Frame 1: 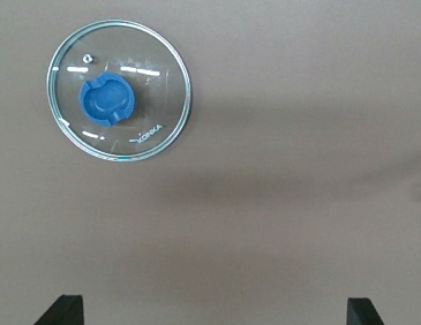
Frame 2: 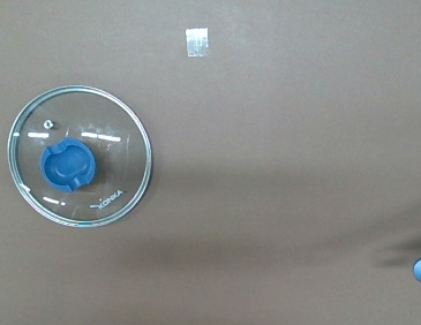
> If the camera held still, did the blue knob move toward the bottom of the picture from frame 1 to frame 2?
Yes.
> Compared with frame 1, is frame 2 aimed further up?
Yes.
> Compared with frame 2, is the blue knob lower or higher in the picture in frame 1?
Higher.
